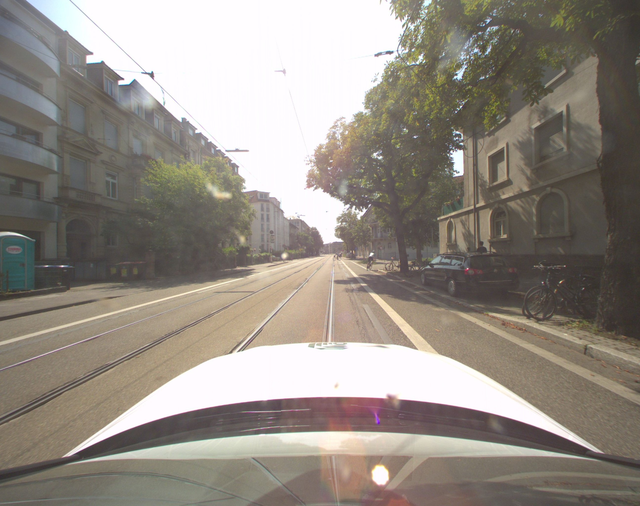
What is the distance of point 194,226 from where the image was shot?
61.7 feet

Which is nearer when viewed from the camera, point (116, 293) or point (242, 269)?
point (116, 293)

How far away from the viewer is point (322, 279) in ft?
46.8

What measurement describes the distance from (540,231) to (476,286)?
5.93 metres

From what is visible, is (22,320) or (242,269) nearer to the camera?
(22,320)

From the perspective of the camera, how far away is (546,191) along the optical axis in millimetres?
9939

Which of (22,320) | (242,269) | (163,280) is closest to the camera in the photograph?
(22,320)

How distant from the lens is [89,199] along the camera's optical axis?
16.5 m

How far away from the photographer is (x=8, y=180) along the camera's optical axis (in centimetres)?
1283

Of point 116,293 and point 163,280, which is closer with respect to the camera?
point 116,293

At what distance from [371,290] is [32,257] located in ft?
44.4

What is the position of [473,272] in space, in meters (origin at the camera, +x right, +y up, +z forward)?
(4.59, -0.64, 7.35)

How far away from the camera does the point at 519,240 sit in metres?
11.5

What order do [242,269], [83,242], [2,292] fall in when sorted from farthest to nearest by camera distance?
[242,269], [83,242], [2,292]

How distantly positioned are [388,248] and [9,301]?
1921 inches

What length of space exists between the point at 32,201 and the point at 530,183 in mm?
24650

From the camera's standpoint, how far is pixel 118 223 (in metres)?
16.1

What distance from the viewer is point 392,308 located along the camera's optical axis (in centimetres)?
630

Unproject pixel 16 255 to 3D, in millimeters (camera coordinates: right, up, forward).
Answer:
(-11606, -133, 9014)

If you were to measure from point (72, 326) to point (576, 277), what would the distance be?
10.8m

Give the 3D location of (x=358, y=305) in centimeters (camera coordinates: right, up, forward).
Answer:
(94, -149, 666)

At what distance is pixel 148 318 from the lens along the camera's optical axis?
5756 millimetres

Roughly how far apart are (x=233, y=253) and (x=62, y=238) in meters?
13.1
